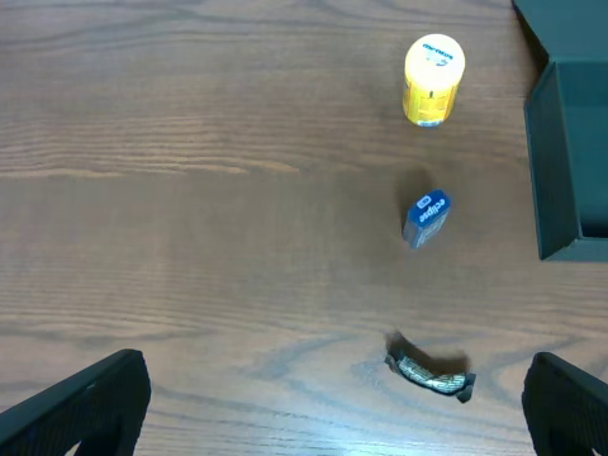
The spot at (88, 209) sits 50.8 cm from the camera.
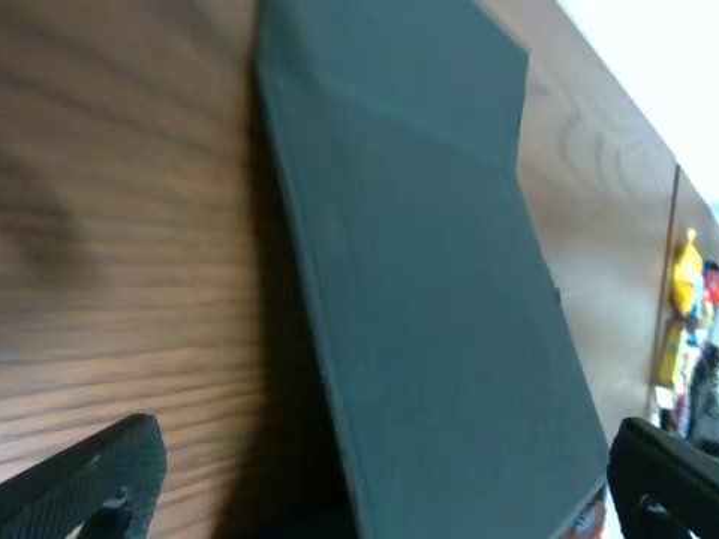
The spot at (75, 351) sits 12.6 cm from the camera.
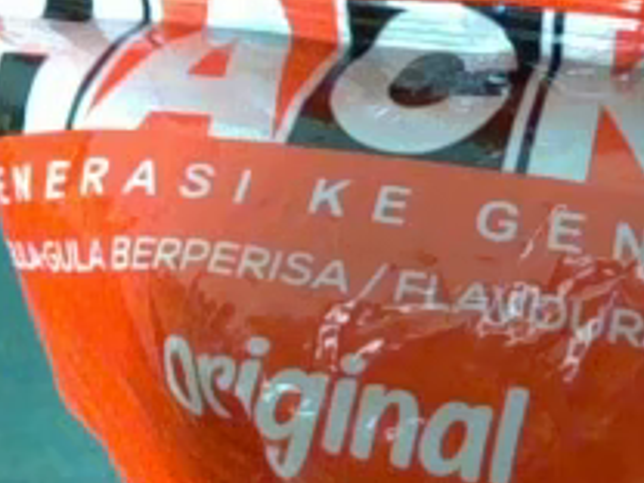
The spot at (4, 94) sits 9.6 cm from the camera.
